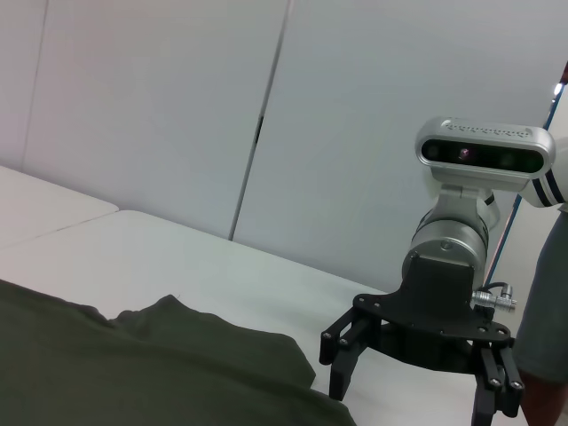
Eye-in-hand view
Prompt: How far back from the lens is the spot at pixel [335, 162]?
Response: approximately 31.5 in

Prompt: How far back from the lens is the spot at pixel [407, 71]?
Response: approximately 29.7 in

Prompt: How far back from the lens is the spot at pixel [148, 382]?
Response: approximately 16.9 in

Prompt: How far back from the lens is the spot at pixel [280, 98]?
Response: approximately 31.4 in

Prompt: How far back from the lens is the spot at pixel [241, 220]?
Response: approximately 33.4 in

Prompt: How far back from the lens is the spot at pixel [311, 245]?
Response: approximately 32.7 in

